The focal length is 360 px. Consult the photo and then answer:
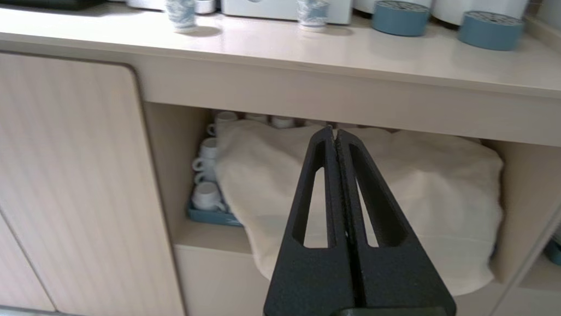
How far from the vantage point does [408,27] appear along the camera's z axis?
723 mm

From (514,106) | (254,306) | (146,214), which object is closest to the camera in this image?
(514,106)

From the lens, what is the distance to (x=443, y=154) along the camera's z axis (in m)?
0.85

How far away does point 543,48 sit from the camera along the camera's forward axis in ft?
2.32

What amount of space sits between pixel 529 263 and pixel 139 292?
3.235 ft

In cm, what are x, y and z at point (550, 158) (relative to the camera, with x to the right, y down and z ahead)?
(54.6, 0.2, 67.6)

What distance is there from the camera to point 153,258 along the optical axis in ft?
2.99

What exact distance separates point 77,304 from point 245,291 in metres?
0.54

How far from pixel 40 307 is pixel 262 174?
856 millimetres

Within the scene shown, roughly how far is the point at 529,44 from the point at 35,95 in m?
1.01

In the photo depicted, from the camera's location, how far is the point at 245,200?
2.862 feet

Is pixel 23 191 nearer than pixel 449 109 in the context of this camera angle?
No

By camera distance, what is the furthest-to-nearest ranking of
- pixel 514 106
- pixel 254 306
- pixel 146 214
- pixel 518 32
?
pixel 254 306
pixel 146 214
pixel 518 32
pixel 514 106

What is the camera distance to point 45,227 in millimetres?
906

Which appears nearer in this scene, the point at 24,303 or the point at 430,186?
the point at 430,186

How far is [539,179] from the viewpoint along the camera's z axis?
704mm

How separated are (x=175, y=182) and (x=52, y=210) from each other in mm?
296

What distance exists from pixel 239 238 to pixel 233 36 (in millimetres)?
495

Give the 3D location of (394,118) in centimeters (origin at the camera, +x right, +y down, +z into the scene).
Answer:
(19.8, -6.9, 60.3)

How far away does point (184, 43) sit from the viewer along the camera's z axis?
24.38 inches

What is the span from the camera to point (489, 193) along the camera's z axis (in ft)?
2.67

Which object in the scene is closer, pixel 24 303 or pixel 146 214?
pixel 146 214

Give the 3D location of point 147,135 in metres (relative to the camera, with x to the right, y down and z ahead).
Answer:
(-0.256, -0.044, 0.700)
